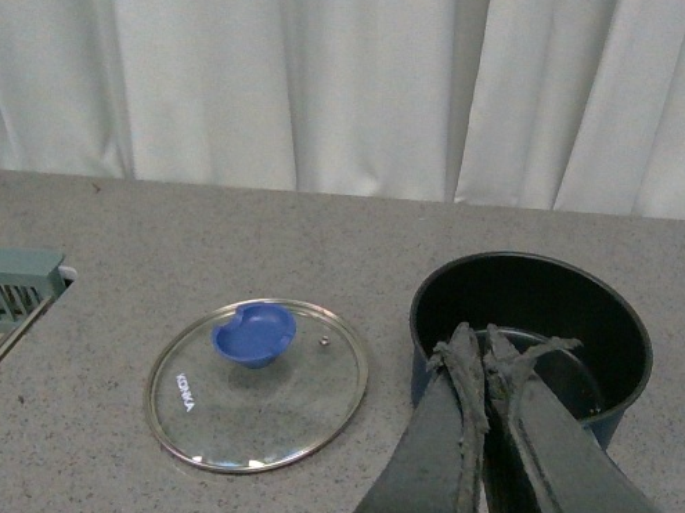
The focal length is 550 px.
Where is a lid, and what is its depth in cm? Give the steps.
Pixel: (230, 416)
Endpoints: (147, 385), (364, 385)
Apparent span = 364 − 147 = 217 px
Real span ≈ 16.9 cm
Distance = focal length × real span ÷ apparent span = 550 × 16.9 ÷ 217 = 42.8 cm
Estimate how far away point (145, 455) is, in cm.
38.1
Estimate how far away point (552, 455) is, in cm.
6.9
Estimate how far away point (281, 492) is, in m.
0.364
